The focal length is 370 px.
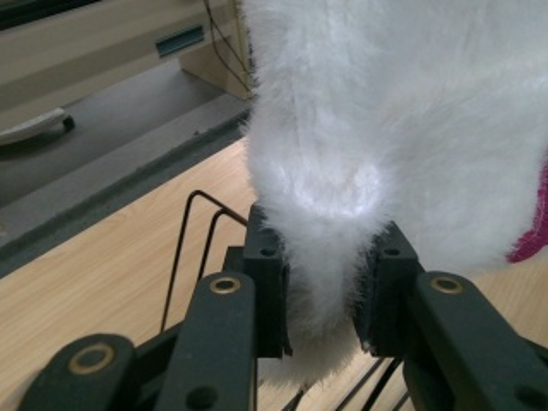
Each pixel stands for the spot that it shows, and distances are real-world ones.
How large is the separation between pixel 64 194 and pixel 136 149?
33.2 centimetres

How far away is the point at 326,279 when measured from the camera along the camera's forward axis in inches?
3.50

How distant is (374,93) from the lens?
0.083 meters

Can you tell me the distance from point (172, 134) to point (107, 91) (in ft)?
1.985

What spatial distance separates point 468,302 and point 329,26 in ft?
0.193

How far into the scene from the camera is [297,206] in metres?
0.085

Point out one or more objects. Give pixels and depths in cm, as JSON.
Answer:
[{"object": "white fabric", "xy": [324, 283], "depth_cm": 8.9}]

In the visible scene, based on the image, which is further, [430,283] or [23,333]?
[23,333]

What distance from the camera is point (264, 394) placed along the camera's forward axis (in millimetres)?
317

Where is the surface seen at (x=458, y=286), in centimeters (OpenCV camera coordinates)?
(3.5, 1.5, 7.0)

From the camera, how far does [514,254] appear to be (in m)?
0.142

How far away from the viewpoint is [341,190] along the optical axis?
0.086m

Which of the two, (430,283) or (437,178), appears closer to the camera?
(430,283)

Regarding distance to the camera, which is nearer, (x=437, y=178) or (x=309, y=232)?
(x=309, y=232)

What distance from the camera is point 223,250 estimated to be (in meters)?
0.428

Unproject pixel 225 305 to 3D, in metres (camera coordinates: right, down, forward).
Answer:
(-0.009, 0.018, 0.066)

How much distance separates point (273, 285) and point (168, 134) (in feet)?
5.416

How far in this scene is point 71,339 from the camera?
0.365 metres
